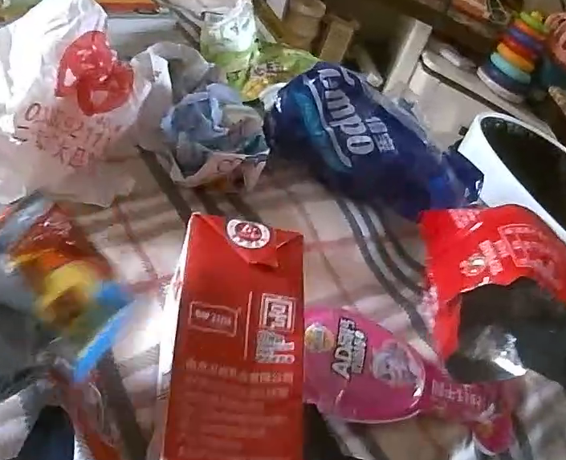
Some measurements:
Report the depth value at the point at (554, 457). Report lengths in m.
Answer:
Around 0.182 metres
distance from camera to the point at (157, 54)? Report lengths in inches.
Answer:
Around 8.3 inches
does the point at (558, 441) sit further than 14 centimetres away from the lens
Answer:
Yes
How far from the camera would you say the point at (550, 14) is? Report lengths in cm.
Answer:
Around 116.7 centimetres
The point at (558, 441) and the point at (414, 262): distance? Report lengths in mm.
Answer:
Around 112 millimetres
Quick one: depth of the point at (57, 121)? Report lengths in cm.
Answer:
Around 16.7 centimetres
